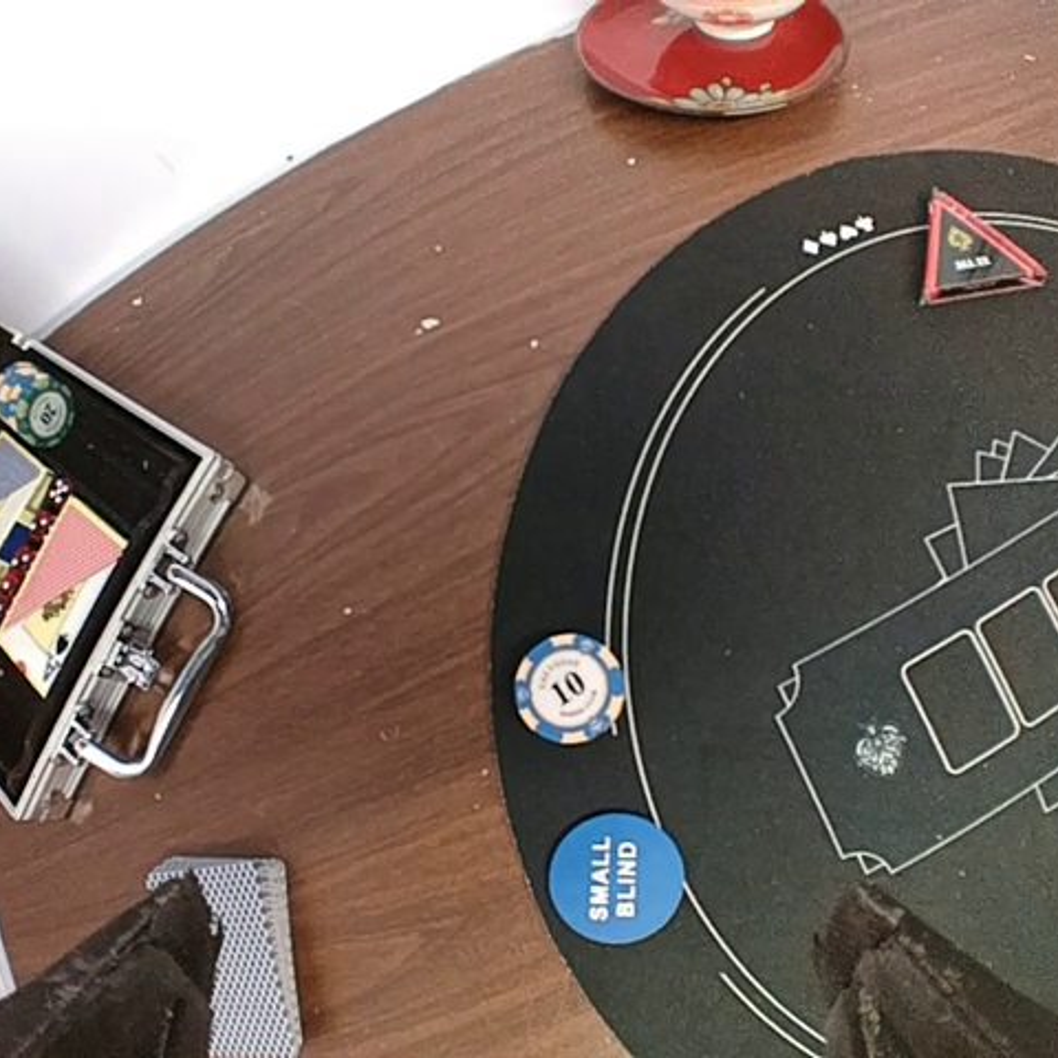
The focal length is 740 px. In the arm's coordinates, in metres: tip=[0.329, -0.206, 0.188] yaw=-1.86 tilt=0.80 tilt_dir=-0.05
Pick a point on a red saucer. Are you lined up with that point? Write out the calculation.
Red saucer: at (644, 49)
Spot straight below the gripper: (628, 858)
Error right in the picture ≈ 0.040 m
Error up in the picture ≈ 0.419 m
Picture right, in the arm's axes = (cos(yaw), sin(yaw)) = (cos(-1.86), sin(-1.86)) = (-0.285, -0.958)
Picture up, in the arm's axes = (-sin(yaw), cos(yaw)) = (0.958, -0.285)
Move = error right * picture right + error up * picture up = 0.040 * (-0.285, -0.958) + 0.419 * (0.958, -0.285) = (0.390, -0.158) m
Target = tip + move = (0.329, -0.206) + (0.390, -0.158) = (0.719, -0.364) m
Length of the move = sqrt(0.390^2 + (-0.158)^2) = 0.421 m
Lined up (within 0.02 m)? 0.421 >= 0.02, so no
